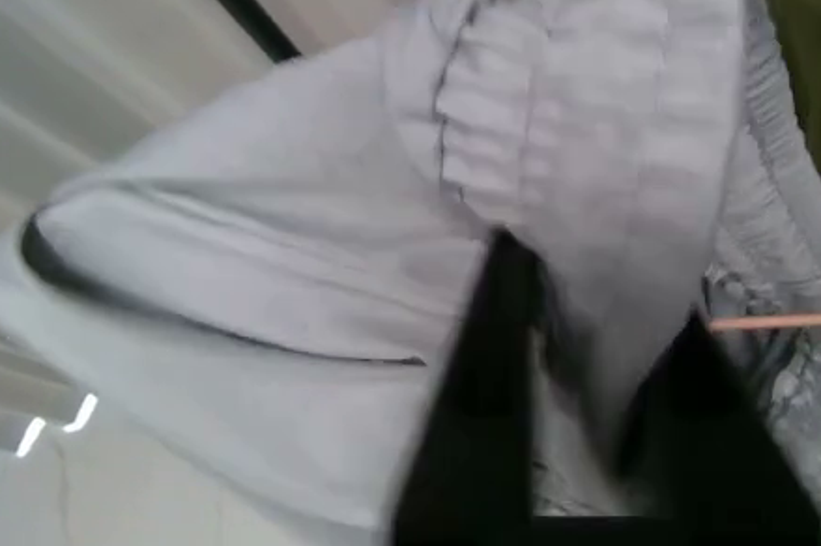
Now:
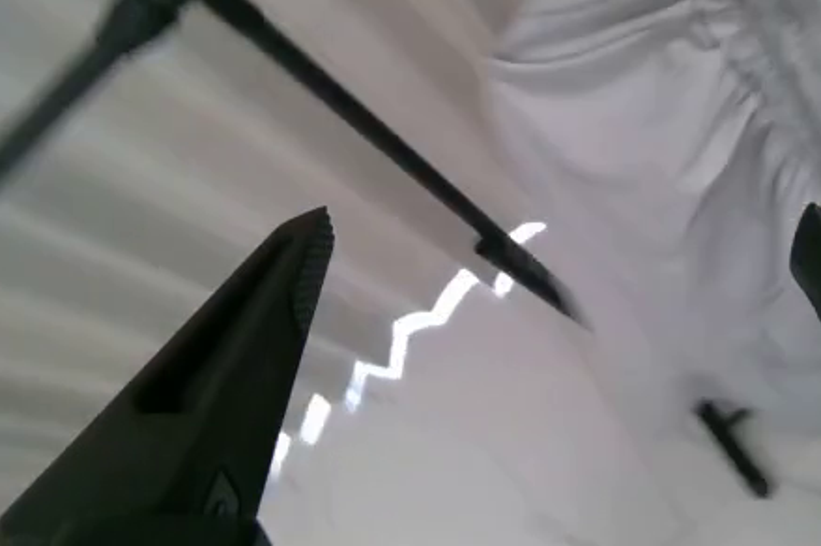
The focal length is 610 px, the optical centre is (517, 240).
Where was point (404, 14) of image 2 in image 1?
out of view
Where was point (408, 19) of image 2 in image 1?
out of view
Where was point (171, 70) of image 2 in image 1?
out of view
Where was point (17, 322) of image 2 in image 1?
out of view
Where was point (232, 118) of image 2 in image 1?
[195, 27]
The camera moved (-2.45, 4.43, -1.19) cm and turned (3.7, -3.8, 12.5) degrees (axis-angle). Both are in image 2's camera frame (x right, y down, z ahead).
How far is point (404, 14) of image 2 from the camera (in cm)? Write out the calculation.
Same point in image 1: out of view, so can't triangulate
Depth by eye ~ 113.0 cm
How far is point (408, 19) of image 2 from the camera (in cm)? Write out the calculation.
Same point in image 1: out of view, so can't triangulate
Depth by eye ~ 114.2 cm
